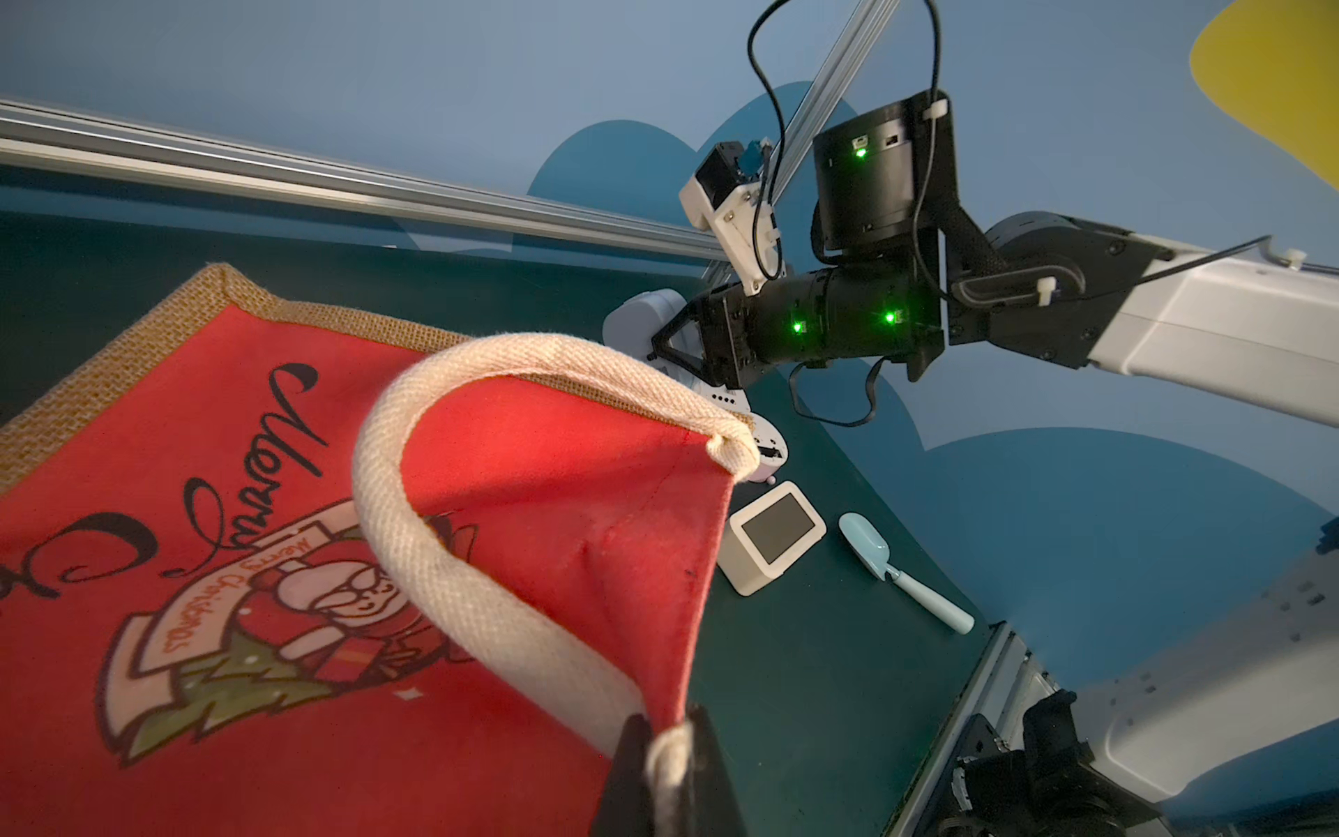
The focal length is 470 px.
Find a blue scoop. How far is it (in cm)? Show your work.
Position in the image: (903, 573)
Endpoints: (839, 518), (964, 633)
Apparent size = √((964 − 839)² + (633 − 518)²) = 170 px
Physical size ≈ 21.0 cm
Distance = focal length × physical size ÷ apparent size = 470 × 21.0 ÷ 170 = 58.1 cm
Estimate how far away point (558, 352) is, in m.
0.16
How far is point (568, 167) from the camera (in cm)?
58.5
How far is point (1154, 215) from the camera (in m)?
0.49
